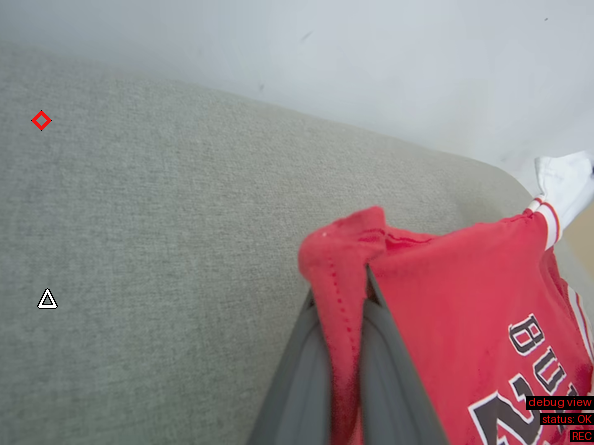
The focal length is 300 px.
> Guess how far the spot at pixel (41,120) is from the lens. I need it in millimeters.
Approx. 166 millimeters.
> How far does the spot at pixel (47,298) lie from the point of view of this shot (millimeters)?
Approx. 118 millimeters.
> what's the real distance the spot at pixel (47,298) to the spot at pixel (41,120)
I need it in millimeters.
Approx. 101 millimeters.
